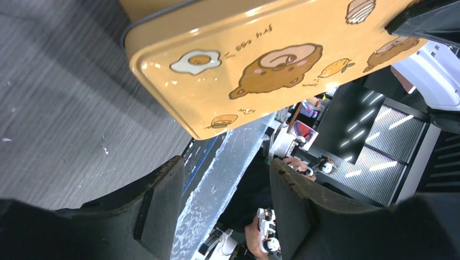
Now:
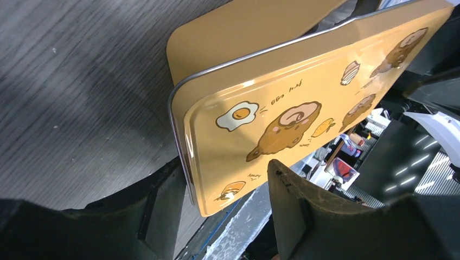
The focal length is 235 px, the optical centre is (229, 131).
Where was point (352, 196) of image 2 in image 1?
[313, 155]
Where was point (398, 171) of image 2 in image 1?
[350, 128]
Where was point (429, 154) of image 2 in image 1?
[374, 109]
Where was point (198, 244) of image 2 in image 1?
hidden
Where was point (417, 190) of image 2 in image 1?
[366, 142]
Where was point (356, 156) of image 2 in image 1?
[314, 117]
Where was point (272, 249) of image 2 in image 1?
[244, 216]
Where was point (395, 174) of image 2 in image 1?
[348, 130]
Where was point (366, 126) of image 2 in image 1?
hidden
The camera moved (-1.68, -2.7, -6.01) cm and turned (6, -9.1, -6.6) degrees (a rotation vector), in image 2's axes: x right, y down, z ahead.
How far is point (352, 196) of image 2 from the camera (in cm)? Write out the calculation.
Same point in image 1: (313, 155)
Lens distortion: small
With the camera's turn undone = (313, 155) rotated by (-6, 9.1, 6.6) degrees = (355, 196)
Shift in x = 355 − 352 = 3 px, too small to triangulate
Depth by eye ≈ 334.2 cm
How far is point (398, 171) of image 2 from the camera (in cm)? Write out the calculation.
Same point in image 1: (350, 128)
Lens distortion: small
With the camera's turn undone = (350, 128) rotated by (-6, 9.1, 6.6) degrees = (401, 171)
Shift in x = 401 − 398 = 3 px, too small to triangulate
Depth by eye ≈ 330.9 cm
